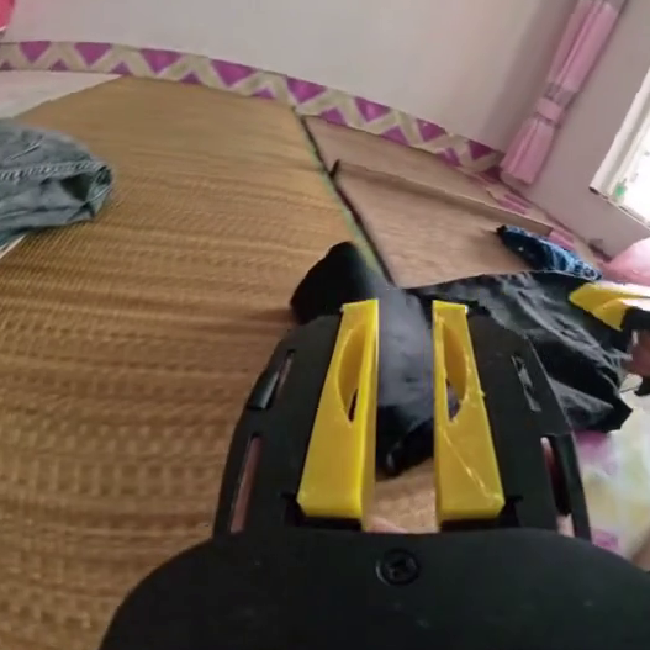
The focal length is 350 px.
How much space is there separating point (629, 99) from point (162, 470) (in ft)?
8.93

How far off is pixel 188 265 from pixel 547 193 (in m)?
2.44

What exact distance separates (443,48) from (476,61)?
280mm

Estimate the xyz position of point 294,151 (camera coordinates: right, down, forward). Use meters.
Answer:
(-0.126, -0.584, 1.107)

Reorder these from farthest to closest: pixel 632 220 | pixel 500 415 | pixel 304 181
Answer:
pixel 632 220
pixel 304 181
pixel 500 415

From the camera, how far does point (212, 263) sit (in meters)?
0.48

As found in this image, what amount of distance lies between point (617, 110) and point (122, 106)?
270.4 centimetres

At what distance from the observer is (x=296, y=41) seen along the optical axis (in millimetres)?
1732

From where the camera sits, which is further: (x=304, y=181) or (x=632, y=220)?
(x=632, y=220)

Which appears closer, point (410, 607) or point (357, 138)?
point (410, 607)

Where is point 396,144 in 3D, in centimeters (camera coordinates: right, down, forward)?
(43.6, -119.6, 208.8)

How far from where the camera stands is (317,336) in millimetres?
107

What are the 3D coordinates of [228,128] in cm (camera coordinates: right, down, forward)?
(-37.5, -68.2, 112.2)

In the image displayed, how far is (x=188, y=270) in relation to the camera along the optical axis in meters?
0.46

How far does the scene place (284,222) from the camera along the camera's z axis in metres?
0.64

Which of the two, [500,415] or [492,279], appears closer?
[500,415]

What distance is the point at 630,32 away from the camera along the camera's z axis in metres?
1.15

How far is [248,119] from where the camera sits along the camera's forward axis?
1.34 metres

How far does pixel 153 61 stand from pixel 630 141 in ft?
10.09

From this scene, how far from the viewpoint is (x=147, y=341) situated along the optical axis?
0.35 m

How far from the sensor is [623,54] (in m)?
1.25

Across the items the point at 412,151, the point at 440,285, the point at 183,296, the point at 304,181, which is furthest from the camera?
the point at 412,151

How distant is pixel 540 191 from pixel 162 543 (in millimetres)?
2682
